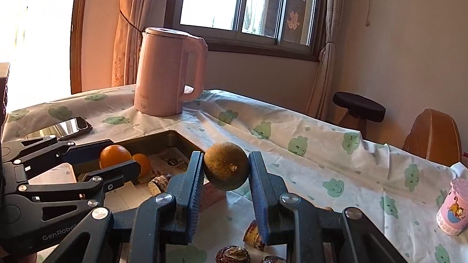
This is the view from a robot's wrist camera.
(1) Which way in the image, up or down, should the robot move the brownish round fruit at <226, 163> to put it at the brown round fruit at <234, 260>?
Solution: down
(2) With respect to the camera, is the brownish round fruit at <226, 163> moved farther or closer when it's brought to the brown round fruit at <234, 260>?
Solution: farther
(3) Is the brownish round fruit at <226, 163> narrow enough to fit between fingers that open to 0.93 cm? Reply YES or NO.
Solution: NO.
